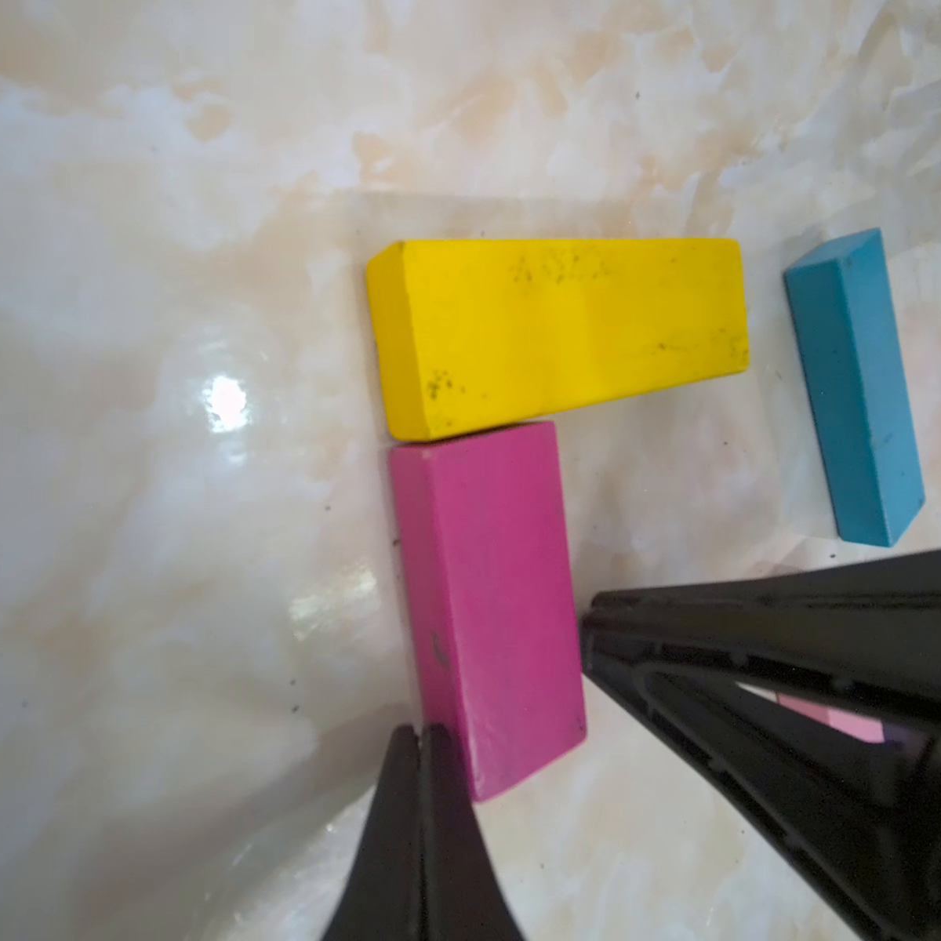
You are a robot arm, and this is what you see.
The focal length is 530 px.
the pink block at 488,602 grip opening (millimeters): 31
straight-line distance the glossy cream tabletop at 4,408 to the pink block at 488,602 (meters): 0.075
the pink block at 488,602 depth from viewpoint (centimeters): 9.0
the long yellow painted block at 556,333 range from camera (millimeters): 95
